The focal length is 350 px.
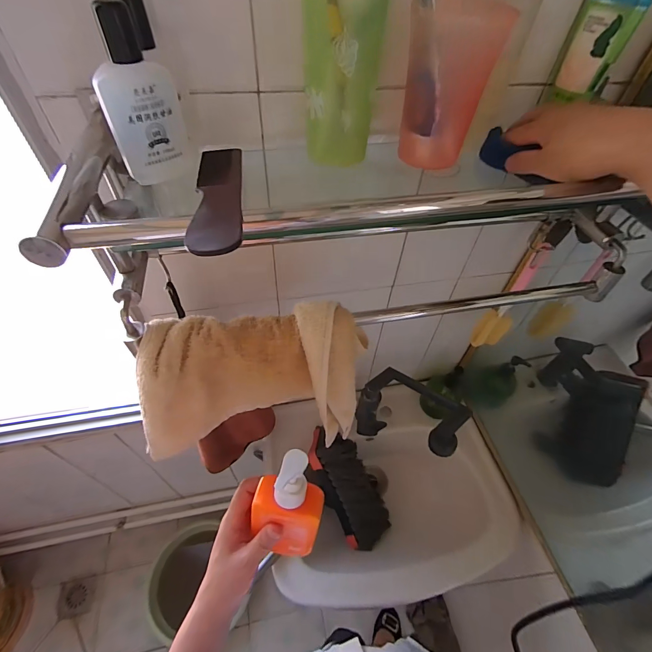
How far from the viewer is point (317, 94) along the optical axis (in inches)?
12.04

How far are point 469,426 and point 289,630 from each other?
98.8cm

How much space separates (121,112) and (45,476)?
1.430 m

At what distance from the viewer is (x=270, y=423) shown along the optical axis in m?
0.723

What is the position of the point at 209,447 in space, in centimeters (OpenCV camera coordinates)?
(-22.3, 23.3, 66.8)

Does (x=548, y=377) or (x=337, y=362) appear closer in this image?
(x=337, y=362)

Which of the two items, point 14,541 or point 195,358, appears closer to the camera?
point 195,358

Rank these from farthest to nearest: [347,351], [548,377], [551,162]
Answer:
[548,377] → [347,351] → [551,162]

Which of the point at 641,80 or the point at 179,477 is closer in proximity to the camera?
the point at 641,80

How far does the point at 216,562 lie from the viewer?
0.360 metres

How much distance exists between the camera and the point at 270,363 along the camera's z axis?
37.9 centimetres

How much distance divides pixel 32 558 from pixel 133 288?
1340mm

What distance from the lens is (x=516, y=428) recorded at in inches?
38.22

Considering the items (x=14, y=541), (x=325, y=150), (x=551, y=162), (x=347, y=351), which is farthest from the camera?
(x=14, y=541)

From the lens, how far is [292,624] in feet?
3.887

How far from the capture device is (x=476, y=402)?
2.701ft

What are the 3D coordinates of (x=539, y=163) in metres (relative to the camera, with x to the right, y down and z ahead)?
(0.187, -0.142, 0.305)

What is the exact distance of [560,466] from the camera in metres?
0.940

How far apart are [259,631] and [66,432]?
923 mm

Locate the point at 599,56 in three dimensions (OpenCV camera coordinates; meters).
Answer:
(0.274, -0.270, 0.349)

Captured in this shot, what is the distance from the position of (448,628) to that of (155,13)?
1639mm

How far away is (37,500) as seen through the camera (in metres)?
1.206

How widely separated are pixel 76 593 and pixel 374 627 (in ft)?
3.316
